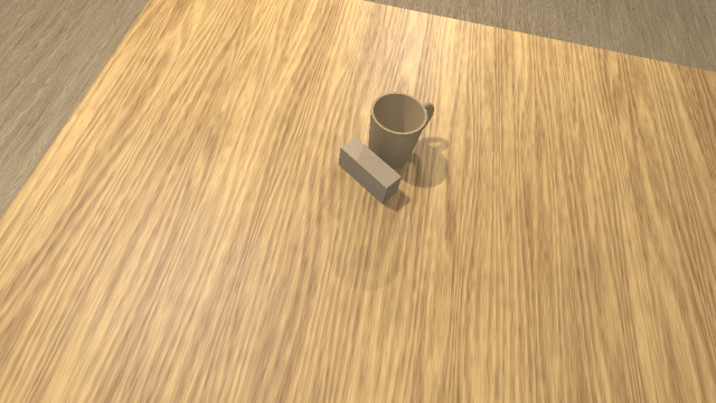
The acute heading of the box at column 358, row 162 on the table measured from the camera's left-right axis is 45 deg.
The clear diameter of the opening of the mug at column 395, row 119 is 7cm.
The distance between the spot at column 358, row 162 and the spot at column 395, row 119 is 10cm.
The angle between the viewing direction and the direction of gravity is 34 deg.
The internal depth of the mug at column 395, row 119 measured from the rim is 8cm.
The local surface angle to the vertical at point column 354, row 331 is 90 deg.
